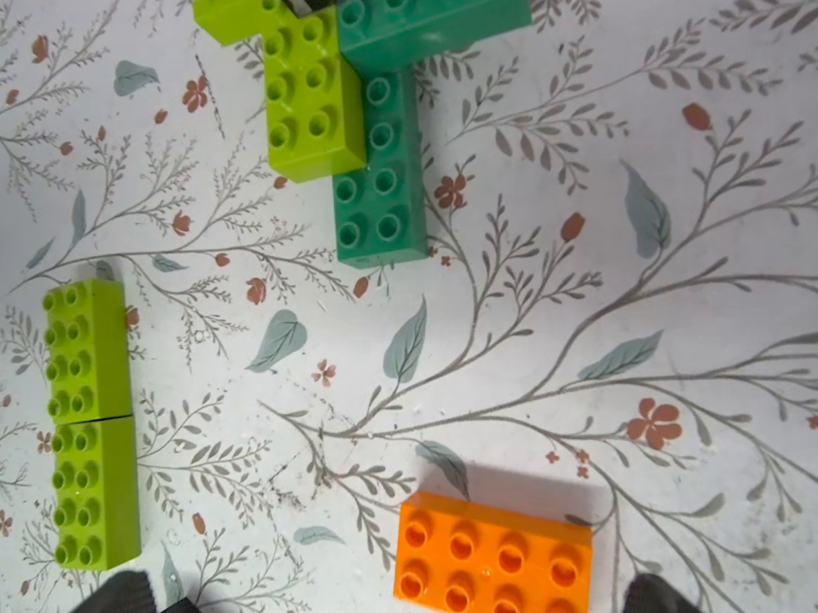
Moving rightward in the image from the orange brick at (494, 573), is the gripper heading toward or away from the lego pinwheel?
Options: away from | toward
-> away from
Suppose a tracker confused the two and placed the orange brick at (494, 573) at the lego pinwheel's location. In the image, is its error toward the left or right?
Options: right | left
-> left
